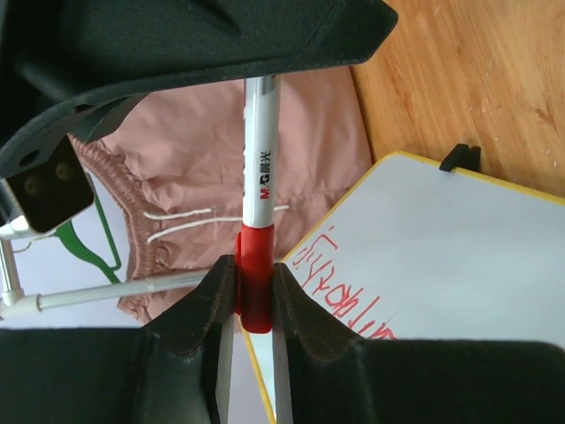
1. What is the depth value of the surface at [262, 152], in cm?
11.0 cm.
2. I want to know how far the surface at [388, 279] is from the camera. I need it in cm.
I'd say 33.6 cm.
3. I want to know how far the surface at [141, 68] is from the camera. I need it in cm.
Its depth is about 9.7 cm.
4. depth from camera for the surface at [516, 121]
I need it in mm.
It's 328 mm away.
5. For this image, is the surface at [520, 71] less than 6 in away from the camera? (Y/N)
N.
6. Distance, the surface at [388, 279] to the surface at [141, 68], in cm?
Close to 28.8 cm.
